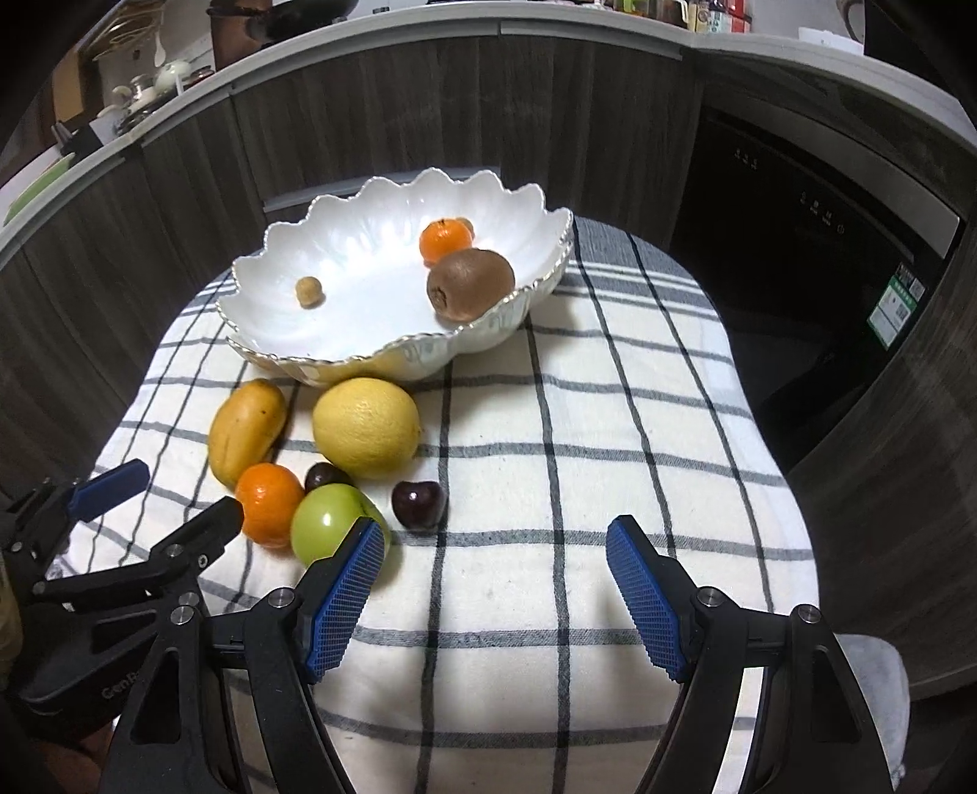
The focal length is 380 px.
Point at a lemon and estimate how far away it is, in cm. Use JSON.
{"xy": [364, 422], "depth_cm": 17.6}
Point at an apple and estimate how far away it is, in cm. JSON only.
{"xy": [327, 513], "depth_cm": 15.0}
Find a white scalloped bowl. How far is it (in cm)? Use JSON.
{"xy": [374, 324], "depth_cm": 27.9}
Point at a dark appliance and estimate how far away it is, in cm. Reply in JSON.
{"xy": [778, 258], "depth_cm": 38.3}
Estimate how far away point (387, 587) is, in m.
0.171
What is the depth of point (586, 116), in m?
0.549
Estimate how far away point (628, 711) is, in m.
0.130
